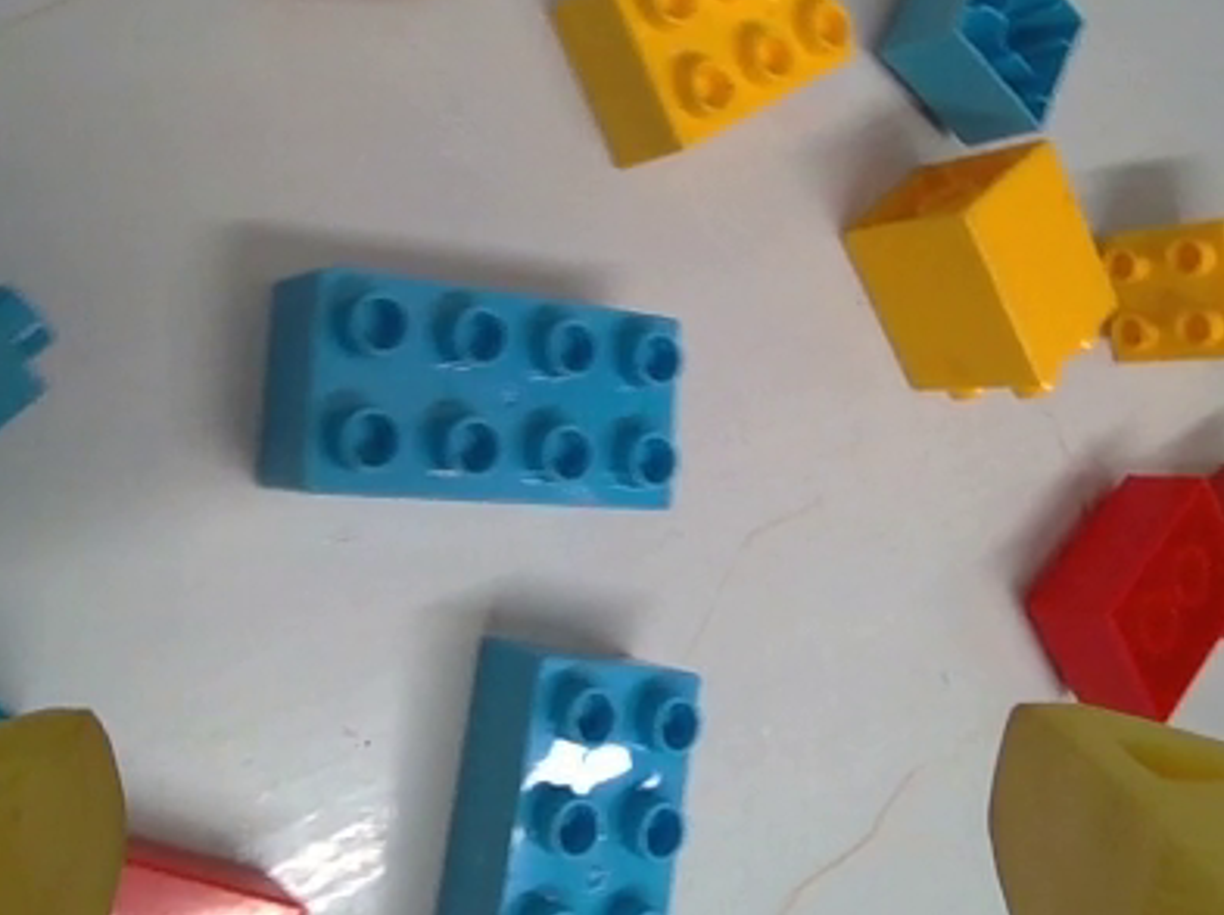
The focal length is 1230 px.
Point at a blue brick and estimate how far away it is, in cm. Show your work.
Pixel: (565, 894)
Endpoints: (450, 848), (675, 879)
Apparent size = sqrt((675 - 450)^2 + (879 - 848)^2) = 227 px
Actual size: about 3.6 cm
Distance = focal length * actual size / apparent size = 1230 * 3.6 / 227 = 19.5 cm
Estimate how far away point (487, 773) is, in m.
0.189
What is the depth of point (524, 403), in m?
0.185
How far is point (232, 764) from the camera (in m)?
0.176
